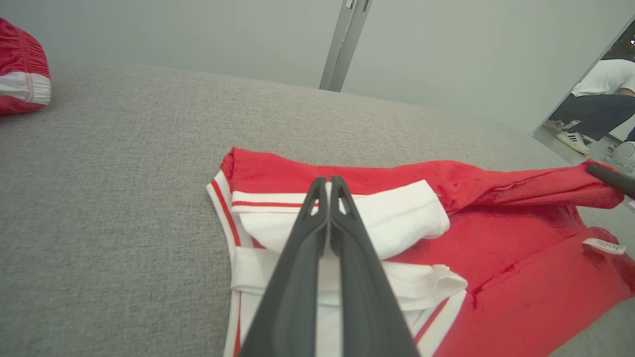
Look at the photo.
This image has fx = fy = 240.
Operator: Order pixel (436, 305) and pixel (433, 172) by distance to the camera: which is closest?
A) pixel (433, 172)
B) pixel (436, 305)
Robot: B)
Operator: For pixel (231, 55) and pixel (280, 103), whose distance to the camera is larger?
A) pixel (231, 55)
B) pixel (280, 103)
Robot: A)
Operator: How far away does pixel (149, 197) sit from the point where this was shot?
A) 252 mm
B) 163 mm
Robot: B)
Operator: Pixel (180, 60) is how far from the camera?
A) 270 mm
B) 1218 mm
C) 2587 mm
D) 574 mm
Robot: D)
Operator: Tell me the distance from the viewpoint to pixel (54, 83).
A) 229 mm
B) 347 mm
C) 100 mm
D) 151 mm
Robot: A)
